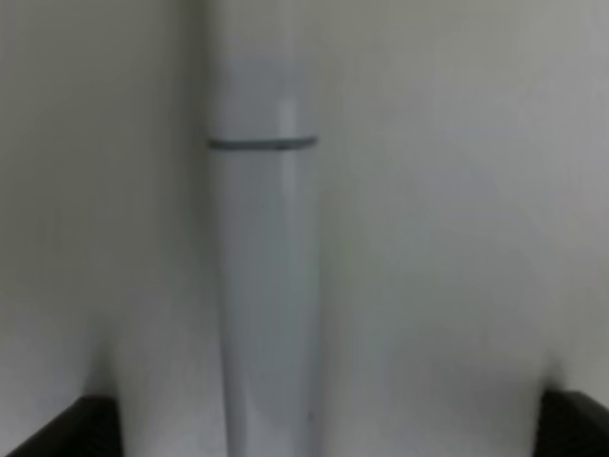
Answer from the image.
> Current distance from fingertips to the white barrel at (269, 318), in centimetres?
approx. 2.8 centimetres
